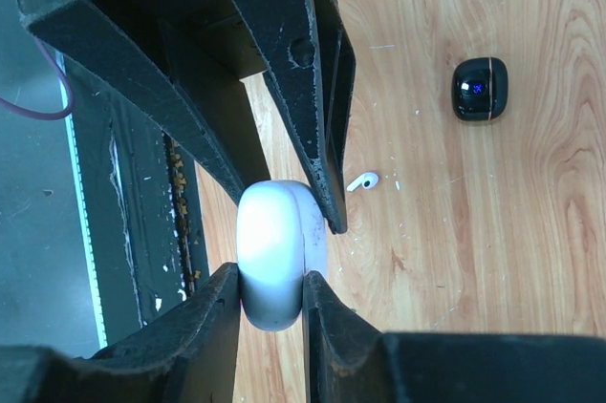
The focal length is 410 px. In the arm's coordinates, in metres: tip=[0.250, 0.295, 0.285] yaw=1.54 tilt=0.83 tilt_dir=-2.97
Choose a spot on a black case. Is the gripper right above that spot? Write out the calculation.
Black case: at (480, 90)
Spot straight below the gripper: (272, 275)
Offset right in the picture: about 0.117 m
Offset up in the picture: about 0.119 m
Picture right, in the arm's axes = (cos(yaw), sin(yaw)) = (cos(1.54), sin(1.54)) = (0.031, 1.000)
Picture up, in the arm's axes = (-sin(yaw), cos(yaw)) = (-1.000, 0.031)
Move = offset right * picture right + offset up * picture up = 0.117 * (0.031, 1.000) + 0.119 * (-1.000, 0.031) = (-0.115, 0.121) m
Goal = tip + move = (0.250, 0.295) + (-0.115, 0.121) = (0.135, 0.416) m
Length of the move = sqrt((-0.115)^2 + 0.121^2) = 0.167 m
Lined up (within 0.02 m)? 0.167 >= 0.02, so no
